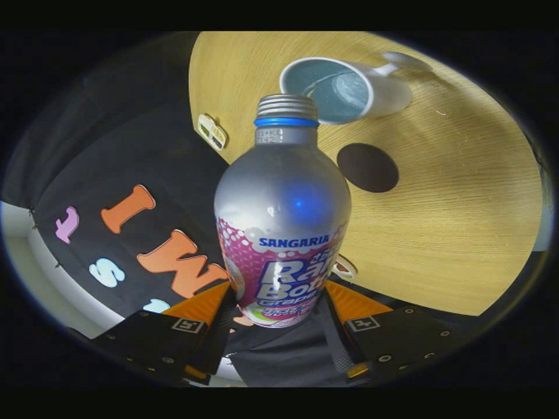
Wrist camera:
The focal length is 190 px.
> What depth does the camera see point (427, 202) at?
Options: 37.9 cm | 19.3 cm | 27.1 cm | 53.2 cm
19.3 cm
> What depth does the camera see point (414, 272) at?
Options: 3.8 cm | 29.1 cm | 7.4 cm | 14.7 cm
29.1 cm
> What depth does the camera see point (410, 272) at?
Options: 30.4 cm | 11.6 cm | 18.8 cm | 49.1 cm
30.4 cm
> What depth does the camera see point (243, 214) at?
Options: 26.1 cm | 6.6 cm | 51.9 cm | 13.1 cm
6.6 cm
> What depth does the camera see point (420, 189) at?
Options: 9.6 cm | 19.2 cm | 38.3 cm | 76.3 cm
19.2 cm
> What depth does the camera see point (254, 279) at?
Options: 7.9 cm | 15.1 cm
7.9 cm
